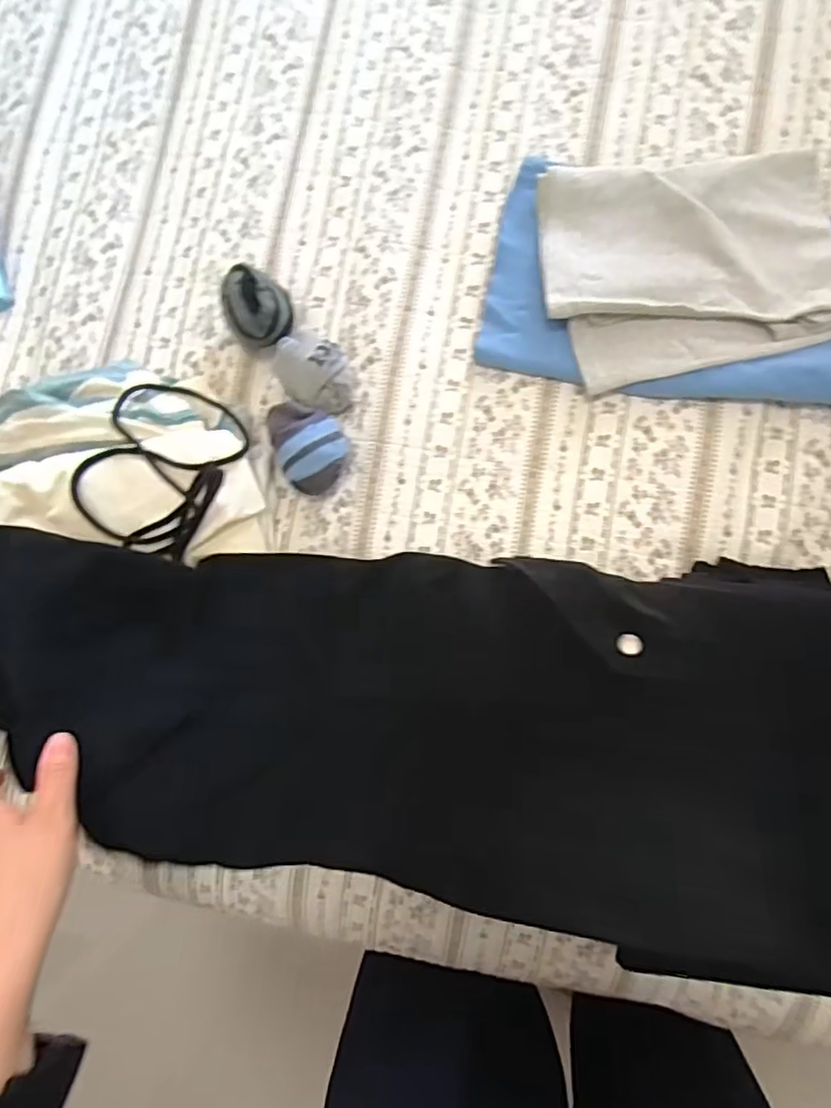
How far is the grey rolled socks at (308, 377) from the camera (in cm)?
57.5
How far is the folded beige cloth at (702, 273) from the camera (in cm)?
55.5
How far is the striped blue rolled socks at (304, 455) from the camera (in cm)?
56.2
